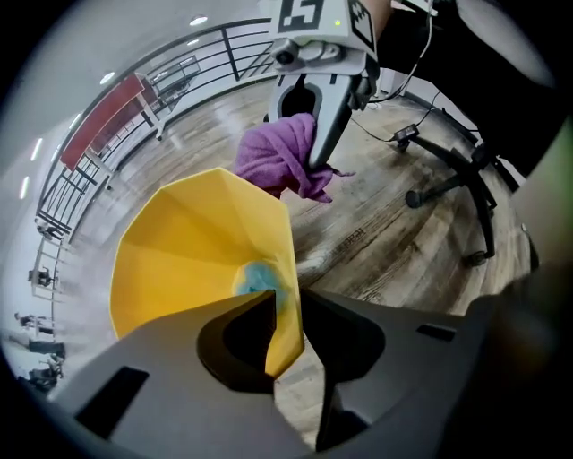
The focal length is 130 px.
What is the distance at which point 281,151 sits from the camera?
114mm

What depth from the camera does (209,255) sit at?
0.186m

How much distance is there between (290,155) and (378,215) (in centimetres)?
40.1

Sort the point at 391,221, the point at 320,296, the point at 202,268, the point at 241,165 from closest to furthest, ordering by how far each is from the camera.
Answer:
1. the point at 320,296
2. the point at 241,165
3. the point at 202,268
4. the point at 391,221

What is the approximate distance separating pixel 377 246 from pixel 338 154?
1.336ft

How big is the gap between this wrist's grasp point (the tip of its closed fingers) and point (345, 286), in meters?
0.276

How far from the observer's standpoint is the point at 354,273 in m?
0.330

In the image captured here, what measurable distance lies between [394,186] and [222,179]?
0.573 meters

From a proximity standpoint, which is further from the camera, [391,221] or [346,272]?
[391,221]

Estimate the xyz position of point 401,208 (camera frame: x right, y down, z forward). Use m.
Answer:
(0.401, -0.060, 0.390)

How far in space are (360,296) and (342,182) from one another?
0.373 m

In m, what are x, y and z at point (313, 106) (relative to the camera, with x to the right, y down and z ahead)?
(0.032, -0.142, 0.128)

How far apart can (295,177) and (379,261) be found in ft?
1.168

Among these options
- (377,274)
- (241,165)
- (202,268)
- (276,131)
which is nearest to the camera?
(276,131)

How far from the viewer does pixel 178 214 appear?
144 mm

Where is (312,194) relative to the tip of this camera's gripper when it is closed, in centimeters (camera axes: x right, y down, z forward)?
(2.2, -9.0, 4.3)

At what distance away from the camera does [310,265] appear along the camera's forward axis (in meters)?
0.354

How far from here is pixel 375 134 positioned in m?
0.577

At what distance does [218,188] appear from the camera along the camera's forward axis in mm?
137

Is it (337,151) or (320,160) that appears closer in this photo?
(320,160)

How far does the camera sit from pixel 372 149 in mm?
526

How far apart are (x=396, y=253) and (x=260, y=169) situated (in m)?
0.430

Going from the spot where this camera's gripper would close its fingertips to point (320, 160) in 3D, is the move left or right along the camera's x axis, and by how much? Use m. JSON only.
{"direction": "right", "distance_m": 0.025}

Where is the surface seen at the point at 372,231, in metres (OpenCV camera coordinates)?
(0.257, 0.019, 0.372)

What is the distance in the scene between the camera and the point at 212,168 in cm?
58.2

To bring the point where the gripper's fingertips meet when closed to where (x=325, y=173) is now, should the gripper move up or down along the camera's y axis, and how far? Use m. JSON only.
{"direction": "up", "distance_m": 0.111}
